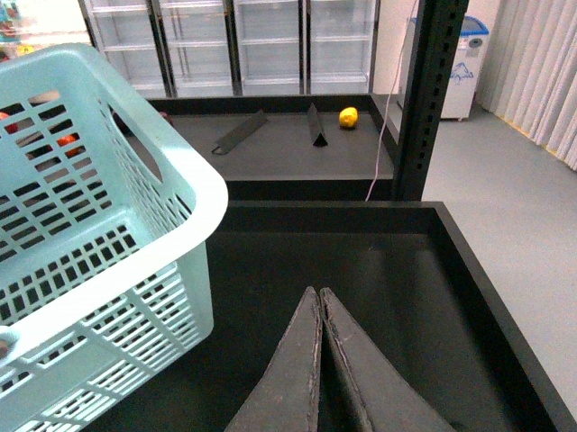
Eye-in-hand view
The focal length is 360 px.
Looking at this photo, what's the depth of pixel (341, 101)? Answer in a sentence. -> The distance from the camera to pixel (341, 101) is 1447 mm.
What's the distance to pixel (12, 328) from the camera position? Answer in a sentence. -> From the lens, pixel (12, 328) is about 153 mm away.
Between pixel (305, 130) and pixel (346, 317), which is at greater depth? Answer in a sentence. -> Of pixel (305, 130) and pixel (346, 317), the one farther from the camera is pixel (305, 130).
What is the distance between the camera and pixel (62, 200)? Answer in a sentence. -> The estimated depth of pixel (62, 200) from the camera is 401 mm.
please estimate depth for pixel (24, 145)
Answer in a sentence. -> Measured from the camera, pixel (24, 145) is 343 mm away.
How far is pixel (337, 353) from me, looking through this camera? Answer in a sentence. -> Pixel (337, 353) lies at roughly 75 mm from the camera.
